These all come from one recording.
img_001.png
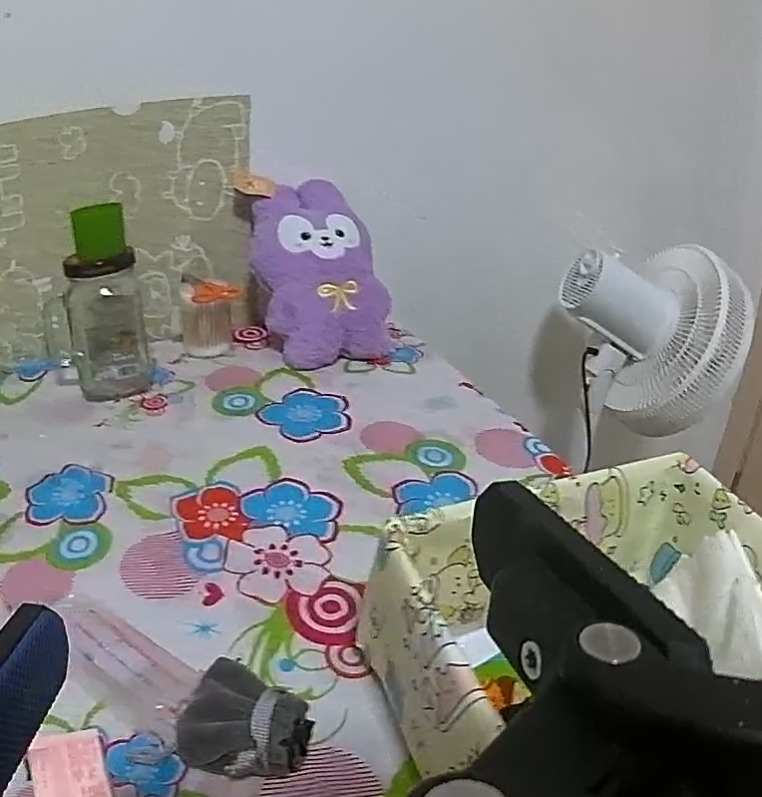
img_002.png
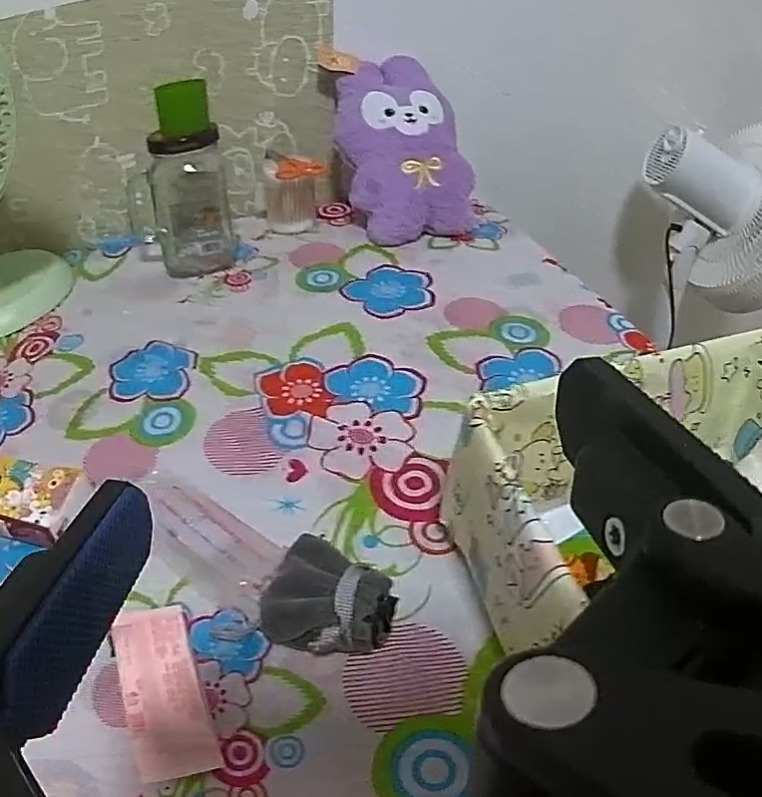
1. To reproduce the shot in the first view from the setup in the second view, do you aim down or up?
up
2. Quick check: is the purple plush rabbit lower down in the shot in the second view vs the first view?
no
